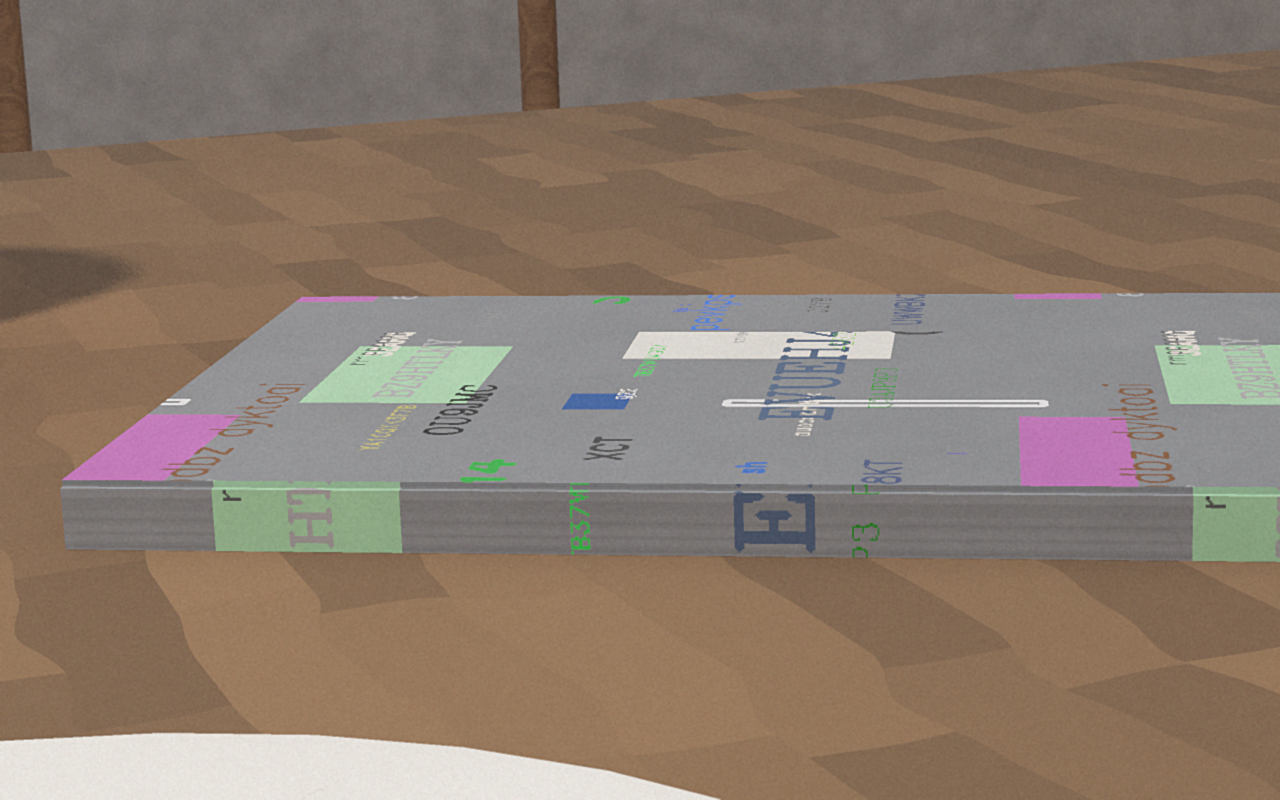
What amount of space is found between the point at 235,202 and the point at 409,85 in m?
2.92

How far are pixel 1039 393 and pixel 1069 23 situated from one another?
335.0 cm

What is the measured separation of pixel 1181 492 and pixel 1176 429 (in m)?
0.03

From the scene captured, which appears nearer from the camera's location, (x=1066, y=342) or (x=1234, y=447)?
(x=1234, y=447)

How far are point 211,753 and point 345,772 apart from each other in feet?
0.04

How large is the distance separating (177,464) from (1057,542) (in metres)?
0.13

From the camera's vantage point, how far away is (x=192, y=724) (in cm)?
29.3

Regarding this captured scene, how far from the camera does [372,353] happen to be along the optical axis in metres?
0.43

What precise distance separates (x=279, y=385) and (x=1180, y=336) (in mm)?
151

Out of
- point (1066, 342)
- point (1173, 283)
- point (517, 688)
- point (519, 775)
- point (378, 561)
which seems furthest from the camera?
point (1173, 283)

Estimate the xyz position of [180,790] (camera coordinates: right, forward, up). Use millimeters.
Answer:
(-42, 234, -36)

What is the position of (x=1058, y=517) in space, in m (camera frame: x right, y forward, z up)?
(0.056, 0.341, -0.016)

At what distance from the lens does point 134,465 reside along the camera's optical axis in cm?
36.7

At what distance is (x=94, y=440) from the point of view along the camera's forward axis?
1.389 feet

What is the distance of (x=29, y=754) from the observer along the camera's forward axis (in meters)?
0.24

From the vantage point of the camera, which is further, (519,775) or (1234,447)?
(1234,447)

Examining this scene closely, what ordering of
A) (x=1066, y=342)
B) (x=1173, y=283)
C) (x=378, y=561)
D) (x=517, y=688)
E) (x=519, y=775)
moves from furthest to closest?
(x=1173, y=283) → (x=1066, y=342) → (x=378, y=561) → (x=517, y=688) → (x=519, y=775)

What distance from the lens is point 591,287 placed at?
537mm

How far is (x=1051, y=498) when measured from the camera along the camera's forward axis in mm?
341

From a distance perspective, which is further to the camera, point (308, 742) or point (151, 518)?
point (151, 518)

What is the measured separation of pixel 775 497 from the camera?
0.35m

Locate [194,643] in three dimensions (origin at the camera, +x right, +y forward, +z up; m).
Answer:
(-0.056, 0.320, -0.031)

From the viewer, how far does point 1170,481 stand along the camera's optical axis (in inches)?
13.45
